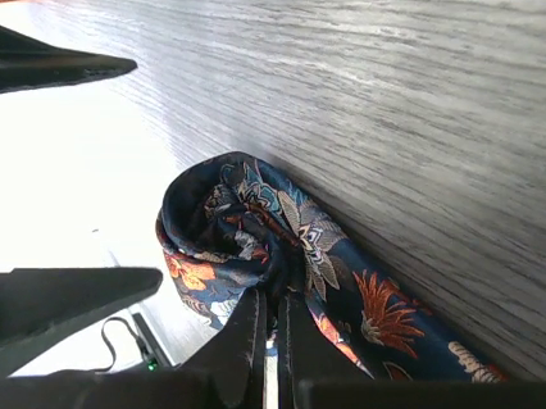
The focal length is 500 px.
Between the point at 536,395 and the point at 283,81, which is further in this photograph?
the point at 283,81

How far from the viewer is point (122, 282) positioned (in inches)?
8.05

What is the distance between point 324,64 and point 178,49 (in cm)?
9.7

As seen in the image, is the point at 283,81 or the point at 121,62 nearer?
the point at 283,81

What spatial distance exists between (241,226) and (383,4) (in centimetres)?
7.7

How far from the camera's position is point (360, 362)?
0.392 feet

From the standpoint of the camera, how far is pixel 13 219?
0.707 metres

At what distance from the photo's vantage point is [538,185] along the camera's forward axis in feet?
0.263

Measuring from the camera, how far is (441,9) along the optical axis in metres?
0.087

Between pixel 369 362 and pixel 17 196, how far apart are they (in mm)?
692

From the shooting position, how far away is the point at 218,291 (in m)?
0.147

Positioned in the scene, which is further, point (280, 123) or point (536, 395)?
point (280, 123)

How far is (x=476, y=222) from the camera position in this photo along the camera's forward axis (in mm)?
94

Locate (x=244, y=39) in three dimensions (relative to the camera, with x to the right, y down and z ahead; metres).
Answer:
(-0.008, -0.048, 0.151)

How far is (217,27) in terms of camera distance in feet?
0.539

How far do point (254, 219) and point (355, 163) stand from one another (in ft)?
0.143

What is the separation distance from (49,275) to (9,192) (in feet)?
1.801

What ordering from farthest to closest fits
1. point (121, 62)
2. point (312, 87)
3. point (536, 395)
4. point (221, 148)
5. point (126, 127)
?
point (126, 127) > point (221, 148) > point (121, 62) > point (312, 87) > point (536, 395)

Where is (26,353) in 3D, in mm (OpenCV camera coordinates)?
(-89, 54, 179)

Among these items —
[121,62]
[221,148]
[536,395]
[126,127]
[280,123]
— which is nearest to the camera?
[536,395]

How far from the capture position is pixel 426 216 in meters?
0.106

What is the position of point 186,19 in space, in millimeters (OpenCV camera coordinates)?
(-31, -66, 184)

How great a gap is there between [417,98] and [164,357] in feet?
1.635
